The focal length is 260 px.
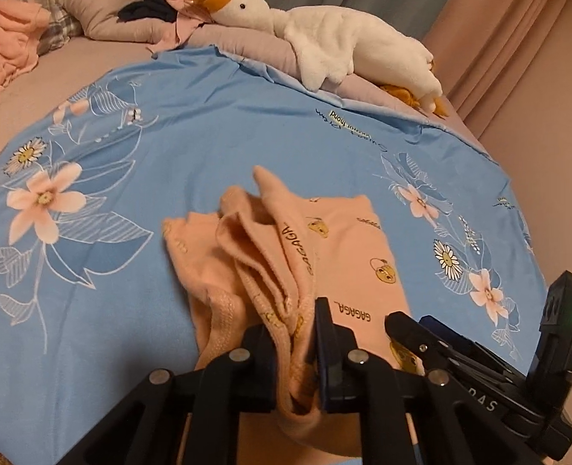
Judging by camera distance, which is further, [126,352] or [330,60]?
[330,60]

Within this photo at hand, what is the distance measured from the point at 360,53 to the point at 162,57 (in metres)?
0.482

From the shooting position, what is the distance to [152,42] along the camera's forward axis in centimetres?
47.8

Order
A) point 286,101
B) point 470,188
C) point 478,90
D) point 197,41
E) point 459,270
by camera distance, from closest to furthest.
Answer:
1. point 459,270
2. point 286,101
3. point 197,41
4. point 470,188
5. point 478,90

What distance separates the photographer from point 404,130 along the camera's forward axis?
1.921 ft

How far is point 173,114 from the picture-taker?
0.298 meters

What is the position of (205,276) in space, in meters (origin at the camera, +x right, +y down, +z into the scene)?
(-0.049, 0.026, 0.152)

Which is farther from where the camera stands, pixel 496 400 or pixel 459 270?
pixel 459 270

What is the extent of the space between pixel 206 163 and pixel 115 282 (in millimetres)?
164

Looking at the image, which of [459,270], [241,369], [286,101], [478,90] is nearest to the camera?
[241,369]

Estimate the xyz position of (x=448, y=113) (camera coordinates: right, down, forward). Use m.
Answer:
(0.686, -0.519, 0.885)

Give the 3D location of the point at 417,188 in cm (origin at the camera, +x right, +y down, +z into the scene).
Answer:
(24.2, -8.3, 43.9)

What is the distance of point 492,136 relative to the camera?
1.197 m

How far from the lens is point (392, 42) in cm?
52.8

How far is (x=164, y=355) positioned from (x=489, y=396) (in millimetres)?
198

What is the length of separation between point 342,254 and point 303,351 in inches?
5.12

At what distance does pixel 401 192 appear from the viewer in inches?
16.00

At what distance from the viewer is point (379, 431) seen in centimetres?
4.4

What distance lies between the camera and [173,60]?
0.412 meters

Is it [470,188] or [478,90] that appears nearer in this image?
[470,188]

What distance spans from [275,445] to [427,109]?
88.5 centimetres

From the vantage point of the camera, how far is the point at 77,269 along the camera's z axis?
0.154m

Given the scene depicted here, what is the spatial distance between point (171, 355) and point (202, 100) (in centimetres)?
35.5
